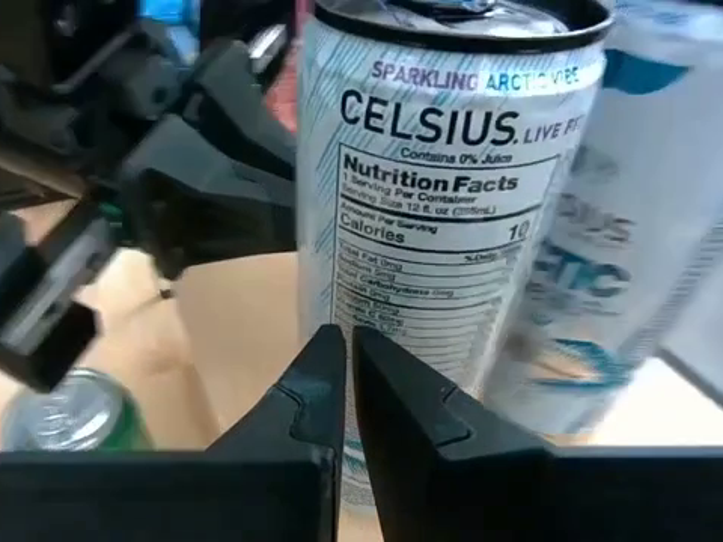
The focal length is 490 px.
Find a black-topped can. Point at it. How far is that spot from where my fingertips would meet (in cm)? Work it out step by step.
Where the fingertips would meet: at (358, 349), depth ≈ 10.9 cm
Black-topped can: at (451, 85), depth ≈ 7.5 cm
Forward = object depth − fingertip depth = 7.5 − 10.9 = -3.4 cm
Right of the fingertips ≈ 1.1 cm
Down from the fingertips ≈ -4.6 cm
Straight-line distance = √(forward² + right² + down²) = √((-3.4)² + 1.1² + (-4.6)²) = 5.8 cm
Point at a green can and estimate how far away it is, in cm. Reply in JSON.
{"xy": [82, 419], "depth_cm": 22.5}
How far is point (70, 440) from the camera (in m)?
0.217
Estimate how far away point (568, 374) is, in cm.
16.6
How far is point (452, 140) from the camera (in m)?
0.080
